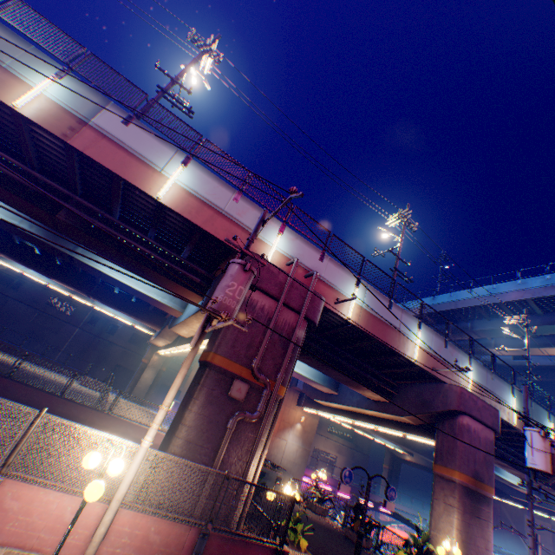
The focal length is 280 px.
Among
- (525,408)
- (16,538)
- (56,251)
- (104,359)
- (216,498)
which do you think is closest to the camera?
(16,538)

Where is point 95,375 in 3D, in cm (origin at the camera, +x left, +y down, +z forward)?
(2717, 1459, 4150)

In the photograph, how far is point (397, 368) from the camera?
1688 centimetres

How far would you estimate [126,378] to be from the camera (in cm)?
4603

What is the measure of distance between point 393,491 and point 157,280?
48.1 feet

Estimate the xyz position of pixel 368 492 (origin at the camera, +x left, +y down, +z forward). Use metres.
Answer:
(-3.73, 8.84, 11.43)

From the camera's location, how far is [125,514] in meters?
6.25

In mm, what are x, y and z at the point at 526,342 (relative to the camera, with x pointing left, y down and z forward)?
(-21127, 5475, 23516)

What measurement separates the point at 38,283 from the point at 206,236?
4320 centimetres

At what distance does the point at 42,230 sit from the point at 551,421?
3677 cm

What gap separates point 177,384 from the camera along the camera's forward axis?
7148 mm

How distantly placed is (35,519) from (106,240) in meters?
9.99

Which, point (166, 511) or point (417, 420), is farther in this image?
point (417, 420)

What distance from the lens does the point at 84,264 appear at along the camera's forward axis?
17.0 m

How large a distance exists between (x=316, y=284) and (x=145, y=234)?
28.3 feet

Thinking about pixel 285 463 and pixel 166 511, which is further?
pixel 285 463

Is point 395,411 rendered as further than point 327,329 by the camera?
Yes

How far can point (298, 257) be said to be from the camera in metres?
13.2

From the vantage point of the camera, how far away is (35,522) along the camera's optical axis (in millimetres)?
5562

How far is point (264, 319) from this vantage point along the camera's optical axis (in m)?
10.7

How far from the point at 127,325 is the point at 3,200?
120ft

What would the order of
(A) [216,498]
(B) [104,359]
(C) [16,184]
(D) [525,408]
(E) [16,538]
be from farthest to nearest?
1. (B) [104,359]
2. (D) [525,408]
3. (C) [16,184]
4. (A) [216,498]
5. (E) [16,538]

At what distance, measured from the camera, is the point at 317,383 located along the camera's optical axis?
22.7 meters
